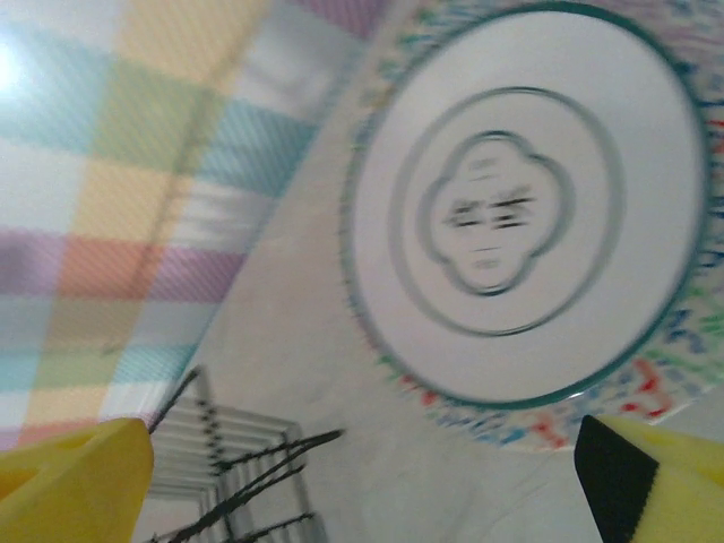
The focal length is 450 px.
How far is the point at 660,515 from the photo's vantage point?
0.069 meters

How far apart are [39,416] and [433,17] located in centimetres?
65.8

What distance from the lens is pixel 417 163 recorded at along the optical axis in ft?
0.950

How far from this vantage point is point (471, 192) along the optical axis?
0.257m

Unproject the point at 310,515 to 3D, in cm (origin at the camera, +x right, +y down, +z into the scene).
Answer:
(-3.9, 20.5, 37.4)

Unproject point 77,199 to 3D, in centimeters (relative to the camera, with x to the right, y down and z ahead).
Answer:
(-24.1, -6.3, 38.0)

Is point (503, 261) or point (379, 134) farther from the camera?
point (379, 134)

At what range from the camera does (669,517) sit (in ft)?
0.219

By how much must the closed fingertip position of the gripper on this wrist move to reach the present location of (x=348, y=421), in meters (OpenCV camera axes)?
(-0.008, 0.081, 0.254)

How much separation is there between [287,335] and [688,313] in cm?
31.5

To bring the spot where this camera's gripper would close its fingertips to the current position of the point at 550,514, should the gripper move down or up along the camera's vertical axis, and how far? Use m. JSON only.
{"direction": "down", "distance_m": 0.089}

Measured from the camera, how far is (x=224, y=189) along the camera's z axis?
43.5 cm

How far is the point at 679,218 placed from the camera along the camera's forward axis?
0.590ft

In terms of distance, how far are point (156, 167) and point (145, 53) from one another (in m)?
0.099

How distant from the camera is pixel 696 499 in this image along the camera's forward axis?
0.202ft

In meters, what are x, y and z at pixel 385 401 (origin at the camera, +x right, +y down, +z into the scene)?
(0.021, 0.092, 0.320)

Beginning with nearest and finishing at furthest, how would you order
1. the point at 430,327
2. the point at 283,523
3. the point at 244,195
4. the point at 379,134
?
the point at 430,327, the point at 379,134, the point at 283,523, the point at 244,195

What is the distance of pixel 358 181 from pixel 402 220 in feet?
0.181

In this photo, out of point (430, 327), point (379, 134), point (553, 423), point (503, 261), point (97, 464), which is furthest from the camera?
point (379, 134)

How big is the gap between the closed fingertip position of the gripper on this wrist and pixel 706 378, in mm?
153

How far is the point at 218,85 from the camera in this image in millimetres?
359

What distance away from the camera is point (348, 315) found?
356mm

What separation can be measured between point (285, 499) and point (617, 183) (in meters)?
0.370

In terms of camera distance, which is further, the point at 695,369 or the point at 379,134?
the point at 379,134

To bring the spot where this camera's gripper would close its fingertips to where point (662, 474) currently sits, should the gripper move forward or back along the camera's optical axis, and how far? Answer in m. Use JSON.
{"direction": "back", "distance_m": 0.025}

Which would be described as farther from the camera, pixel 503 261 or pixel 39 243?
pixel 39 243

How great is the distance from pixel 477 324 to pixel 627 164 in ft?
0.353
